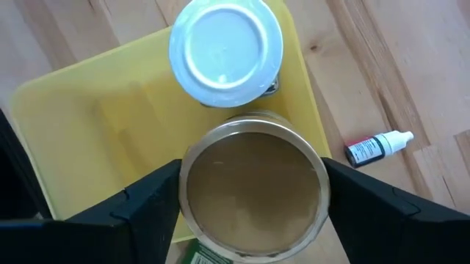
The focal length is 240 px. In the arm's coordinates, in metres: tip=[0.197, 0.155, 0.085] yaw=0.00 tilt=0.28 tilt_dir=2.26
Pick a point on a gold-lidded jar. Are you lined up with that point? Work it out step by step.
Gold-lidded jar: pixel (253, 186)
Going straight down, the gripper lands at: (257, 170)
Gap right in the image ~ 0.000 m
Gap up in the image ~ -0.001 m
Image right, in the arm's axes = (cos(yaw), sin(yaw)) = (cos(0.00), sin(0.00)) = (1.000, 0.000)
Image up, in the arm's axes = (-sin(yaw), cos(yaw)) = (0.000, 1.000)
Move = gap right * image right + gap up * image up = 0.000 * (1.000, 0.000) + (-0.001) * (0.000, 1.000) = (0.000, -0.001) m
Target = tip + move = (0.197, 0.155) + (0.000, -0.001) = (0.197, 0.154) m
Distance to move = sqrt(0.000**2 + (-0.001)**2) = 0.001 m
Lined up (within 0.02 m)? 0.001 < 0.02, so yes
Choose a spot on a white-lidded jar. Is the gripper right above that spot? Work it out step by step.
White-lidded jar: pixel (225, 51)
Going straight down, the gripper lands at: (257, 170)
Gap right in the image ~ -0.012 m
Gap up in the image ~ 0.051 m
Image right, in the arm's axes = (cos(yaw), sin(yaw)) = (cos(0.00), sin(0.00)) = (1.000, 0.000)
Image up, in the arm's axes = (-sin(yaw), cos(yaw)) = (0.000, 1.000)
Move = gap right * image right + gap up * image up = -0.012 * (1.000, 0.000) + 0.051 * (0.000, 1.000) = (-0.012, 0.051) m
Target = tip + move = (0.197, 0.155) + (-0.012, 0.051) = (0.185, 0.206) m
Distance to move = sqrt((-0.012)**2 + 0.051**2) = 0.052 m
Lined up (within 0.02 m)? 0.052 >= 0.02, so no
